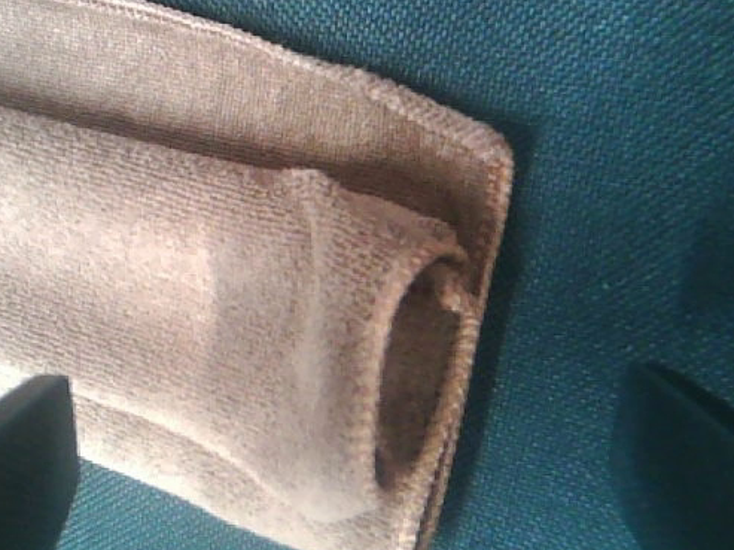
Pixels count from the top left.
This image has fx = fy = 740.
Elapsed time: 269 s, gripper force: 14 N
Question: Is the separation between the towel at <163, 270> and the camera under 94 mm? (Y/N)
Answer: N.

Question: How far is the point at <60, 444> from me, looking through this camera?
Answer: Roughly 114 mm.

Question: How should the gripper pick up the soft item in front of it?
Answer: Pinch a raised fold of the fabric gently and lift slowly so it doesn't unroll.

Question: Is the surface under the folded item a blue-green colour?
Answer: Yes, it is

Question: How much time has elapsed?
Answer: The elapsed time is 269 s.

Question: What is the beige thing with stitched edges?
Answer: A folded cloth or towel

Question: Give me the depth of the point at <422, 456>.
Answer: Roughly 137 mm.

